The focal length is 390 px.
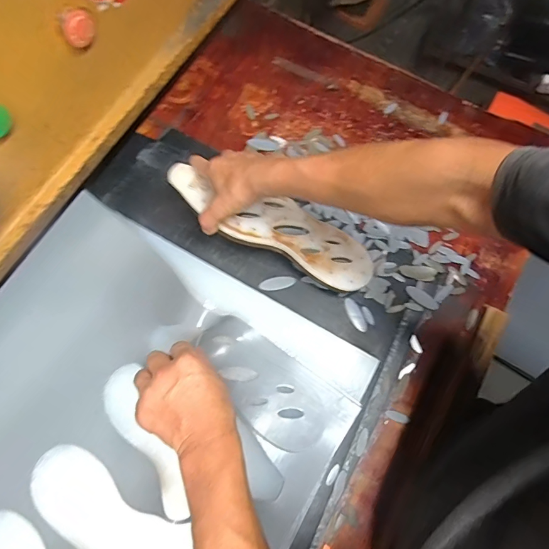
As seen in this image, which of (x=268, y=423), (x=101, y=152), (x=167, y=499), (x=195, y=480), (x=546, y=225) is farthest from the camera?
(x=101, y=152)

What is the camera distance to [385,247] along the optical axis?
2.019 feet

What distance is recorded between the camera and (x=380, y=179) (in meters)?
0.372

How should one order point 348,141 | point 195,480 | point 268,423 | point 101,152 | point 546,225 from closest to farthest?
point 546,225 → point 195,480 → point 268,423 → point 101,152 → point 348,141

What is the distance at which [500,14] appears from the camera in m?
1.656

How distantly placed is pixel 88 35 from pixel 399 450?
660 millimetres

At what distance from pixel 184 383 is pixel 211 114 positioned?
503 mm

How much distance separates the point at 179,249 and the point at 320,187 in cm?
25.5

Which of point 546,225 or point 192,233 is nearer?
point 546,225

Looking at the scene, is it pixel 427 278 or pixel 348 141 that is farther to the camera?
pixel 348 141

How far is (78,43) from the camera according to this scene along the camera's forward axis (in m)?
0.467

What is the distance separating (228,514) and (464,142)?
0.365 metres

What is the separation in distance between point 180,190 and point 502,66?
5.814 feet

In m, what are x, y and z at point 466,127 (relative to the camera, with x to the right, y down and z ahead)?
(0.339, -0.260, 0.692)

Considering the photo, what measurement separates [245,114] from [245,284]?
0.329 meters

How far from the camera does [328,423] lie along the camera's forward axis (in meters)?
0.516

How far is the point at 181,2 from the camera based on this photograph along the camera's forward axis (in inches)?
24.19

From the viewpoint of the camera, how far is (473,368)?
560 millimetres

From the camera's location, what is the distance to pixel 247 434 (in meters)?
0.507

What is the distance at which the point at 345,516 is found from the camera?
1.679 ft

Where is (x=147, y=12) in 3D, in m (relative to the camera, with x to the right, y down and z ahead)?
(-0.186, -0.386, 0.577)

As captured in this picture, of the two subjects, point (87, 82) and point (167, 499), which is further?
point (87, 82)

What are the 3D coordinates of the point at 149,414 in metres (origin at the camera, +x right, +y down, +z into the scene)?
(-0.122, 0.136, 0.381)
